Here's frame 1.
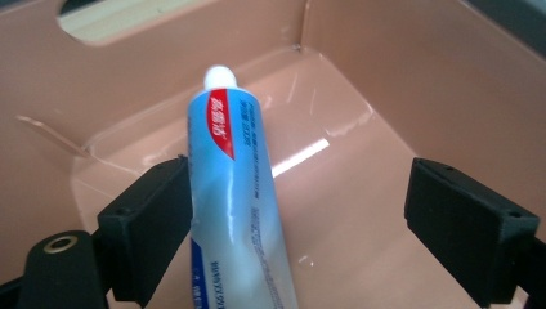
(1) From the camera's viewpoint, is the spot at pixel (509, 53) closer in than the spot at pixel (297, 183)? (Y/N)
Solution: Y
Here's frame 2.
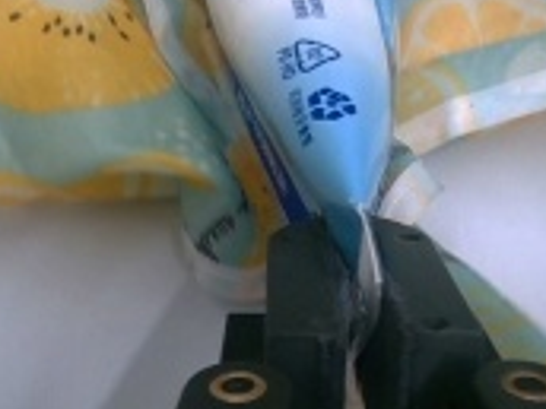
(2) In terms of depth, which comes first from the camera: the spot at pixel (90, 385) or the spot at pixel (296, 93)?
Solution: The spot at pixel (296, 93)
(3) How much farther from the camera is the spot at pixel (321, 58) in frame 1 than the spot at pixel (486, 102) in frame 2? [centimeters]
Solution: 5.7 cm
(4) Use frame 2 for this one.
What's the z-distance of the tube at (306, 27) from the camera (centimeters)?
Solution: 8.8 cm
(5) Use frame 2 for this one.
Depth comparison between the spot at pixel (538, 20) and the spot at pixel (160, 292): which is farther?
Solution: The spot at pixel (538, 20)
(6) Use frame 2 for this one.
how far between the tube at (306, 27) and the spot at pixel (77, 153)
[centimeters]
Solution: 3.4 cm
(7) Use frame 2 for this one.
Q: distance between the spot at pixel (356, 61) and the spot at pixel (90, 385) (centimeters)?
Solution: 7.6 cm
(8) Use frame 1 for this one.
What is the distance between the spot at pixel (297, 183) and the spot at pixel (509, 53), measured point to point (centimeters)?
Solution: 10.9 cm
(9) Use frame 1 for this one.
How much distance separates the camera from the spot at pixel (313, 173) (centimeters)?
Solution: 16.1 cm
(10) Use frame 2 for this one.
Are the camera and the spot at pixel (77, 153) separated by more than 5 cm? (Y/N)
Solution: Y
